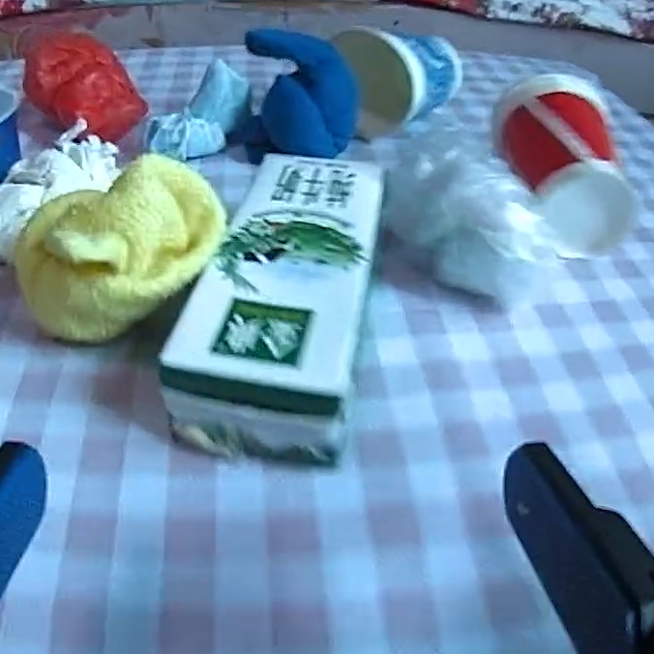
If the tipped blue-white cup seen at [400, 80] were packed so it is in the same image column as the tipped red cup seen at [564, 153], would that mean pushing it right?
Yes.
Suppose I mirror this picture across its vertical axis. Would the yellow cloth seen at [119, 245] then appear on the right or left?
Right.
